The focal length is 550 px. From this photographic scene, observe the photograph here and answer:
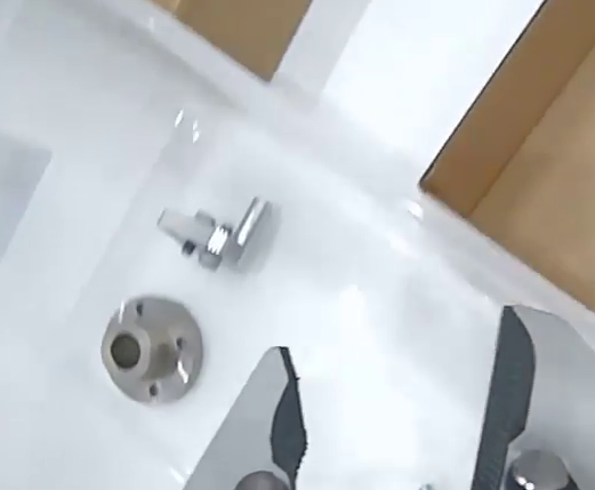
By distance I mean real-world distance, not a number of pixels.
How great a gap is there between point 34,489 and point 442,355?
0.272 metres

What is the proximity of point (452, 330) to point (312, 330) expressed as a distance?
0.233 feet

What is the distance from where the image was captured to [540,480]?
3.01 inches

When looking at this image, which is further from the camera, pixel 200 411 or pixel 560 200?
pixel 200 411

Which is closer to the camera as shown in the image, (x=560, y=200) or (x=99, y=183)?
(x=560, y=200)

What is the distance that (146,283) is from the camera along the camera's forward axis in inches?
12.78

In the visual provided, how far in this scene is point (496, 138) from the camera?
0.691ft

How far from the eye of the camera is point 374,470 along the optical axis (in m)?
0.258

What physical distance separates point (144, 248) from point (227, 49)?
12.0cm

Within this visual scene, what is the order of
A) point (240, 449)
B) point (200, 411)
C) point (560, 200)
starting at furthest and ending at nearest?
point (200, 411) → point (560, 200) → point (240, 449)

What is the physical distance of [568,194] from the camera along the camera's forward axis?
23.3 centimetres

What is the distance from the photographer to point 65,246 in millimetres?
345

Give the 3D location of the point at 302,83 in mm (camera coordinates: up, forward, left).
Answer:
(76, 285, -2)

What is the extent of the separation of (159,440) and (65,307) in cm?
9.4

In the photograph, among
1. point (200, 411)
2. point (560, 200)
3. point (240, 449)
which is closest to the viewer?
point (240, 449)

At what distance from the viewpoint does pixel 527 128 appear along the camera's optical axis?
0.231m

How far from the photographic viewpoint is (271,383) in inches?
4.41

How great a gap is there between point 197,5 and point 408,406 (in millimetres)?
192

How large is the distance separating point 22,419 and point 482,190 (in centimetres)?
31.2

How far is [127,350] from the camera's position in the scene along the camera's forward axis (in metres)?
0.297

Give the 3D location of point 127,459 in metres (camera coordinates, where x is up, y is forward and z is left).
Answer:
(-0.123, 0.323, 0.096)

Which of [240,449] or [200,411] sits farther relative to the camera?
[200,411]

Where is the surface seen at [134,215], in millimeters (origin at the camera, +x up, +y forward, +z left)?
(13, 324, 86)
